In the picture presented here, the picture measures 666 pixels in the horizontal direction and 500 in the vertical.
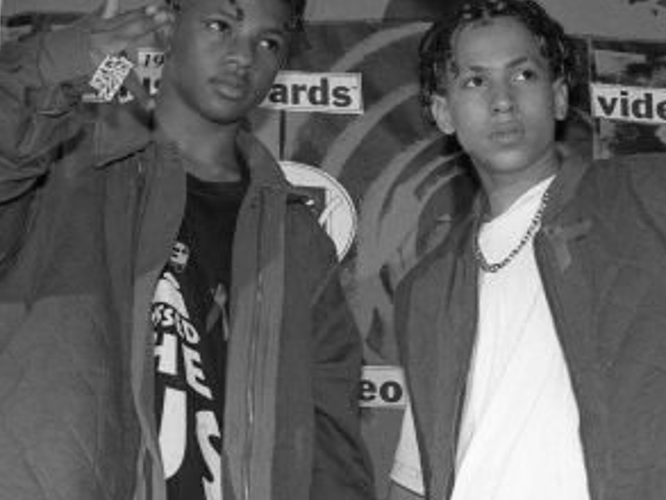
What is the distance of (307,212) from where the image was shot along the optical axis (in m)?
2.24

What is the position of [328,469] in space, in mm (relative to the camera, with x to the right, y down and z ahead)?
(-7, 341, 2111)

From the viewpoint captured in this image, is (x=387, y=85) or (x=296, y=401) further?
(x=387, y=85)

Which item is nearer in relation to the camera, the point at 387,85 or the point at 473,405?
the point at 473,405

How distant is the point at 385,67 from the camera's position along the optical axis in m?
2.79

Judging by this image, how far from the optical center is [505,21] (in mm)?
2216

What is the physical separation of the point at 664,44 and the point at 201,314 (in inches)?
51.2

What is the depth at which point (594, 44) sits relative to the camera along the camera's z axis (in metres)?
2.82

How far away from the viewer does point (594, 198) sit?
6.51 feet

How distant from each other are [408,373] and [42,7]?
3.76 ft

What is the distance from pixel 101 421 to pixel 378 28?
1289 mm

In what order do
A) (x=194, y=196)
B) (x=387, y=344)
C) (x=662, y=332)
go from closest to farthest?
(x=662, y=332) < (x=194, y=196) < (x=387, y=344)

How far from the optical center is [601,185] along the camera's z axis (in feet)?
6.56

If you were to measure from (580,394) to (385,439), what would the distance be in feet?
2.97

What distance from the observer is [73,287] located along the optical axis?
1.86 meters

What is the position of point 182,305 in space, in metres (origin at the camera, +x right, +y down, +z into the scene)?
(-0.22, 0.08, 2.02)

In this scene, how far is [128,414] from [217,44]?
2.22 ft

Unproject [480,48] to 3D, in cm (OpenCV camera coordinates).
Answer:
(24, -32, 217)

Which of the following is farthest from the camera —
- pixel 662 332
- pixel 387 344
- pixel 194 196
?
pixel 387 344

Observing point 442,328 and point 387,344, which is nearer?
point 442,328

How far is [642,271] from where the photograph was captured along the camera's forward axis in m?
1.86

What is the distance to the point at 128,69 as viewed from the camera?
5.73 feet

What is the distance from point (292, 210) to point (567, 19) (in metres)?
0.92
